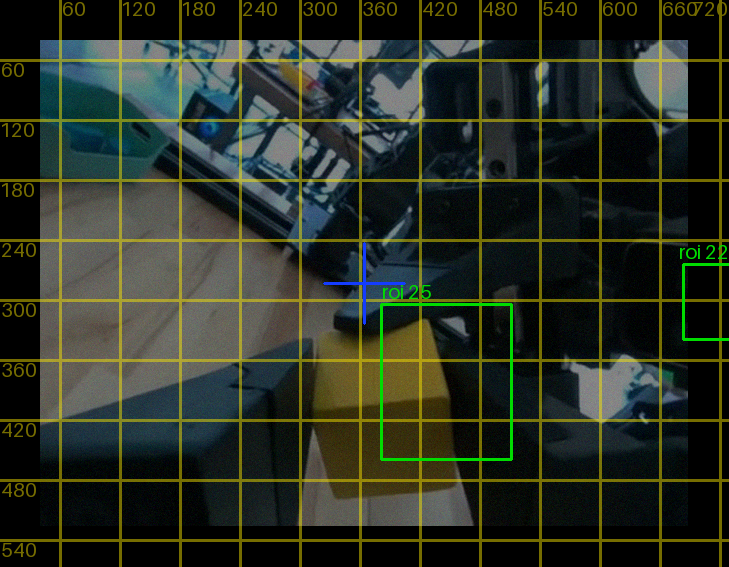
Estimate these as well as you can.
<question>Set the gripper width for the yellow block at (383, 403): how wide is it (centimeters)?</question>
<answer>2.8 cm</answer>
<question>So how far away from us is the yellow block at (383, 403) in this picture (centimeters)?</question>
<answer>9.0 cm</answer>
